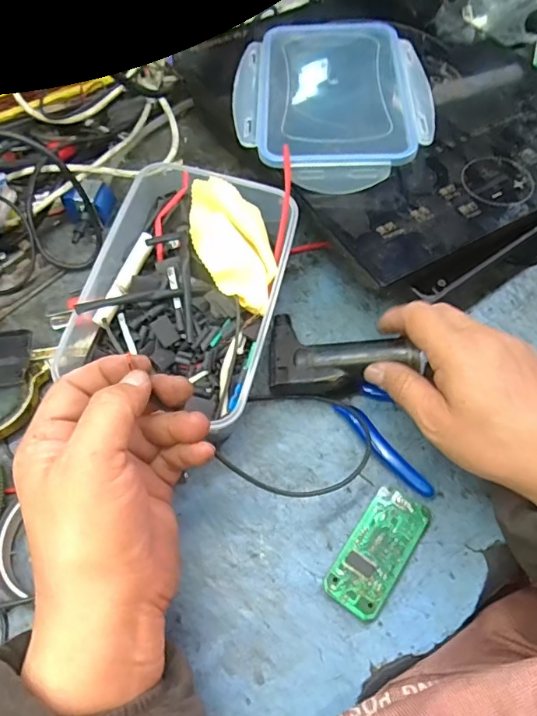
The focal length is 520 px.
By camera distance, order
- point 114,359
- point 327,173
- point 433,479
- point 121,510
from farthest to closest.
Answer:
point 327,173 > point 433,479 > point 114,359 > point 121,510

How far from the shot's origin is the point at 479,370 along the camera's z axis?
30.9 centimetres

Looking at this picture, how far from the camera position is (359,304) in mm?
454

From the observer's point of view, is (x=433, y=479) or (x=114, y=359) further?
(x=433, y=479)

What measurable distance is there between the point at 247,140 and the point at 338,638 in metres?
0.38

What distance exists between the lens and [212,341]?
383 mm

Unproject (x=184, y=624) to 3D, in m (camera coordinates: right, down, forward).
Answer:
(-0.053, 0.170, 0.332)

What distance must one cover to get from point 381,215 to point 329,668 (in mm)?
322

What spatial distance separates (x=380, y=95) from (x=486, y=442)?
1.027ft

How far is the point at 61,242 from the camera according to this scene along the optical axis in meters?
0.51

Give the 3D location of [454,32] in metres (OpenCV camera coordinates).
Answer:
(0.232, -0.405, 0.647)

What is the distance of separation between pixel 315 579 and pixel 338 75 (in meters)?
0.42

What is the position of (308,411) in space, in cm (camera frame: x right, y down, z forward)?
(3.1, 4.2, 40.8)

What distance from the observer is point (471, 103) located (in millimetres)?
481

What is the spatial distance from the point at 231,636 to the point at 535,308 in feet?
1.18

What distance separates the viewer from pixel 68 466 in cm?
23.6

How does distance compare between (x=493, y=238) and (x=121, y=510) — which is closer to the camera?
(x=121, y=510)

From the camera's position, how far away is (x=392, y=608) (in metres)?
0.33

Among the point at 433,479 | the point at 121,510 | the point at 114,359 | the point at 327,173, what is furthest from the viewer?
the point at 327,173

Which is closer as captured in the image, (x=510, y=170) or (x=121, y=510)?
(x=121, y=510)

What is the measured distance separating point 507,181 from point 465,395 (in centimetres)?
22.2

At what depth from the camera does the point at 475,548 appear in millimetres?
351

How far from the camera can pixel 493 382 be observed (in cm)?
30.7
